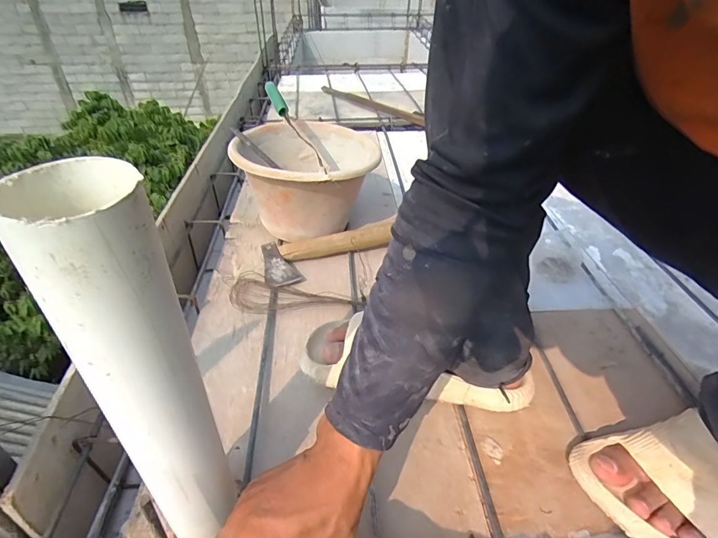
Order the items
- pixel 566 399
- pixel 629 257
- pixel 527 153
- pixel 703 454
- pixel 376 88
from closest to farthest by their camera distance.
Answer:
1. pixel 527 153
2. pixel 703 454
3. pixel 566 399
4. pixel 629 257
5. pixel 376 88

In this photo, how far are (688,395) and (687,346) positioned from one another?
0.356 ft

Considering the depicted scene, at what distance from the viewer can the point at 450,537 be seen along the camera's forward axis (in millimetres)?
399

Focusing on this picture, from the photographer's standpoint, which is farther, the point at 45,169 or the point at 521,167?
the point at 521,167

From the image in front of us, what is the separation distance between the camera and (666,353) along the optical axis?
58.5 centimetres

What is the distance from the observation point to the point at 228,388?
1.714 feet

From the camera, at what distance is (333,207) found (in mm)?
713

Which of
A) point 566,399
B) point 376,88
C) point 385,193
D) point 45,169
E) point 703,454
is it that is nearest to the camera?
point 45,169

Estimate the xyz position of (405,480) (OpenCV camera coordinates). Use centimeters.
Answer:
(4.9, 22.3, 43.9)

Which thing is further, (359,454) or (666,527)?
(666,527)

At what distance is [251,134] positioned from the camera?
0.774 metres

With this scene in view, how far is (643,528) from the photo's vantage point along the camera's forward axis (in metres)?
0.378

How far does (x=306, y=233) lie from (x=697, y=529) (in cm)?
61.8

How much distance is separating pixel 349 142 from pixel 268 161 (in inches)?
6.33

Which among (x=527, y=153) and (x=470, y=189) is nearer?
(x=527, y=153)

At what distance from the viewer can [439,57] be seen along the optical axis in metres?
0.401

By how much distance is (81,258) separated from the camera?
0.568ft

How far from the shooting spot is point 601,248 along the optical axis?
810mm

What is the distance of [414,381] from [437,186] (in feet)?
0.476

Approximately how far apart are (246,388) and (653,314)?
2.043 ft

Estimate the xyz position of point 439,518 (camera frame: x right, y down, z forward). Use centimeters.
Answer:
(8.0, 24.7, 41.2)

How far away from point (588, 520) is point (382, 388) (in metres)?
0.281

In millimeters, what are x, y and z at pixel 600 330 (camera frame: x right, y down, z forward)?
(362, 92, 624)
